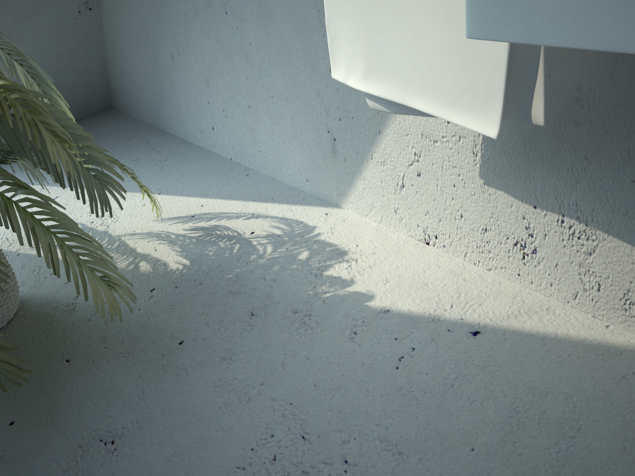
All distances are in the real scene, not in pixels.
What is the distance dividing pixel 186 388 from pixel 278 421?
236 mm

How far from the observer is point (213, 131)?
2179mm

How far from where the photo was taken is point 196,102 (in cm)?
217

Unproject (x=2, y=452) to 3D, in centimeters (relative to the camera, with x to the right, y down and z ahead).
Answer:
(-64, 44, 113)

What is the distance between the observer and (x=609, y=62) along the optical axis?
0.89m

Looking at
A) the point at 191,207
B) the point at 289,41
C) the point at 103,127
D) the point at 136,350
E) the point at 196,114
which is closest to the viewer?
the point at 136,350

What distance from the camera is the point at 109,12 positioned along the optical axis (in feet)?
7.96

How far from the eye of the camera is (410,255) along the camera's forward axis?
4.76 feet

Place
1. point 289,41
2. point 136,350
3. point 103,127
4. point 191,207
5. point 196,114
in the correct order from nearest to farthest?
1. point 136,350
2. point 289,41
3. point 191,207
4. point 196,114
5. point 103,127

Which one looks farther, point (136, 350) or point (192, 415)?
point (136, 350)

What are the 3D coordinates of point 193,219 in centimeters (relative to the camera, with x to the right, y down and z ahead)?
(-41, -6, 182)

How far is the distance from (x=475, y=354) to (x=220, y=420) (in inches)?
21.0

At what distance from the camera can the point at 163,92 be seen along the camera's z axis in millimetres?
2382

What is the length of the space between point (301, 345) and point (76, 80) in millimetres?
2141

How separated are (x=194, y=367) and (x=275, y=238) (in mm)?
512

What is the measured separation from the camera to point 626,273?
3.46 ft

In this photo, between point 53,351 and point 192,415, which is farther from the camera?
point 53,351

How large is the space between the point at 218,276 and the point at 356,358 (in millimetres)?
518

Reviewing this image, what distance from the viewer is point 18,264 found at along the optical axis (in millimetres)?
1760

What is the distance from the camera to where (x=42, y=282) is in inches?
64.9

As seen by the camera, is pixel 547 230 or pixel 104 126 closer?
pixel 547 230

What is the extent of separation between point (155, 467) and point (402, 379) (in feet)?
1.66

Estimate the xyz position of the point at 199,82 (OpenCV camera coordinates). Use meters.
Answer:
(-0.44, -0.59, 2.07)
